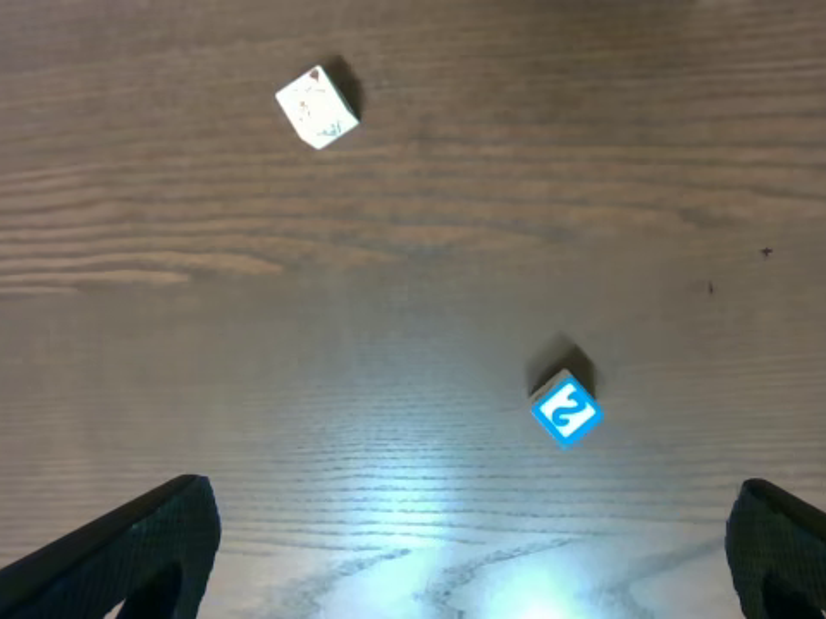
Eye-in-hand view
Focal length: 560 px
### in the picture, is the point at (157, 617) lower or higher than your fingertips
lower

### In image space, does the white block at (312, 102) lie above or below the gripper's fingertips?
above

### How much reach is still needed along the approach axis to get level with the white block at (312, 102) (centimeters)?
25.6 cm

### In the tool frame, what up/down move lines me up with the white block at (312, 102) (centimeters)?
up: 4.0 cm

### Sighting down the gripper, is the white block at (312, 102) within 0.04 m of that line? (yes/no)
no

